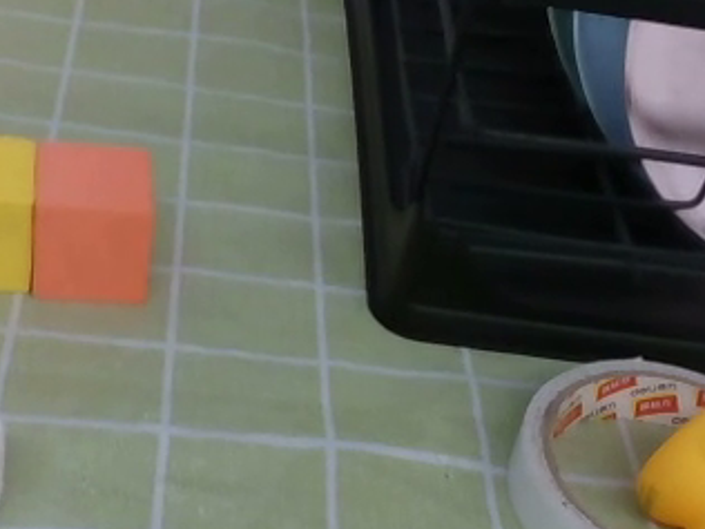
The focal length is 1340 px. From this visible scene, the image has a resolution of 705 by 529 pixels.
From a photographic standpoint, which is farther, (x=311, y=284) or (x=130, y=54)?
(x=130, y=54)

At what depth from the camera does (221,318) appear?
442mm

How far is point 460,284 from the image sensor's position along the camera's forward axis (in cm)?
44.6

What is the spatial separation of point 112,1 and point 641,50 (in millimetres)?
249

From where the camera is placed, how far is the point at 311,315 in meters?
0.452

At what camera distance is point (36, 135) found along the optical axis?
1.685ft

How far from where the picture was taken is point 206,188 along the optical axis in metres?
0.504

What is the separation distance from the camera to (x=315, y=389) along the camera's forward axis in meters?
0.421

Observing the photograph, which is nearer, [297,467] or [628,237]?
[297,467]

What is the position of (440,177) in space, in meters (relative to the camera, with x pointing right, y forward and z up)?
(0.032, 0.497, 0.032)

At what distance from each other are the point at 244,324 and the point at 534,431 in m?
0.104

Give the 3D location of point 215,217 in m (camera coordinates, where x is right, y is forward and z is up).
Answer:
(-0.050, 0.489, 0.017)

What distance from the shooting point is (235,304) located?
449mm

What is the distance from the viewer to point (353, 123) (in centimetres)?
56.5

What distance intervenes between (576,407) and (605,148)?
9.0cm

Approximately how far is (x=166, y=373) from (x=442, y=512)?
96 mm

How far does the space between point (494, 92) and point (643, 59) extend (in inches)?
3.74

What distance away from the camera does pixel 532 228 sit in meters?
0.483

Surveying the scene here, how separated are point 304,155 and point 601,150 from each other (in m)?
0.131

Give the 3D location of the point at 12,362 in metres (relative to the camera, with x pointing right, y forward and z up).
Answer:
(-0.103, 0.405, -0.030)

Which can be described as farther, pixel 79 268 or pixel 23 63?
pixel 23 63
